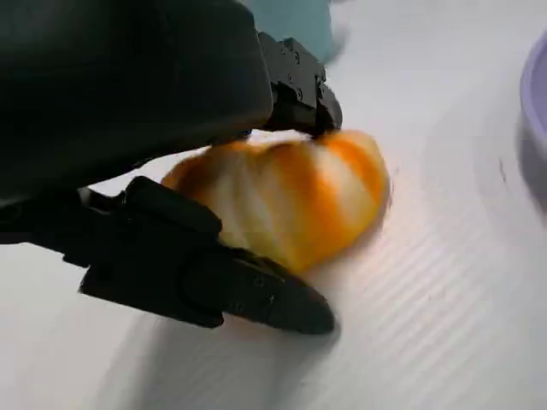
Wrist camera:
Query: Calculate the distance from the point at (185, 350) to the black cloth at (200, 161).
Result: I'd need a view that shows the black cloth, and this one doesn't.
